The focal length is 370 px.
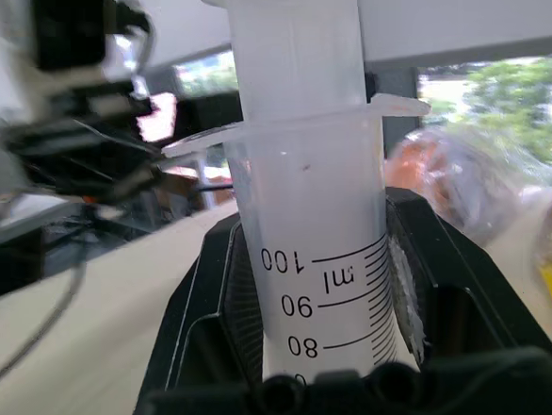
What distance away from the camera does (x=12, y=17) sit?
0.526 feet

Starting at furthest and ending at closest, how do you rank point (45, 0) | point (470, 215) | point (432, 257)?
point (470, 215) > point (45, 0) > point (432, 257)

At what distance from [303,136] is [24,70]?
165mm

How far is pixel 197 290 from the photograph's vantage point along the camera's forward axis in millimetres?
68

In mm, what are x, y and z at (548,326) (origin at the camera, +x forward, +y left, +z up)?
(310, -230, -100)

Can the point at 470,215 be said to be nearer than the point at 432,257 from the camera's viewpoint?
No

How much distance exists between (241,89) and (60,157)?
123 millimetres

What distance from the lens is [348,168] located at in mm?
74

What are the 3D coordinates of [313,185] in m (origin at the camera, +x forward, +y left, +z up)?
(0.073, -0.007, 0.004)

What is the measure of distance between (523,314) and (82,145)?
0.17 m

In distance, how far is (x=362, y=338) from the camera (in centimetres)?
8.4

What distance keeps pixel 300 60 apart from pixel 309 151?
18mm

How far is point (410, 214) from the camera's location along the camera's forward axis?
0.08 meters

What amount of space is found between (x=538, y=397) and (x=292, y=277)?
0.04m

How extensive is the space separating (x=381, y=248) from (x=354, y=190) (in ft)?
0.05

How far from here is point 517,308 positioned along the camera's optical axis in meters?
0.06

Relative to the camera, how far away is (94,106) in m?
0.17

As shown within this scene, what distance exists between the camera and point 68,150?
0.527 feet

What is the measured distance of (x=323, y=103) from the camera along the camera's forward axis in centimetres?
7.6

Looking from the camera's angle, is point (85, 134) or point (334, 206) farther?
point (85, 134)

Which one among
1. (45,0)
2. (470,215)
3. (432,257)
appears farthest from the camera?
(470,215)

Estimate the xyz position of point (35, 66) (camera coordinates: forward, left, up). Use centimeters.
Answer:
(17.0, 11.2, 6.5)

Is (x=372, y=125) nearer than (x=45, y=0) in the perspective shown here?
Yes
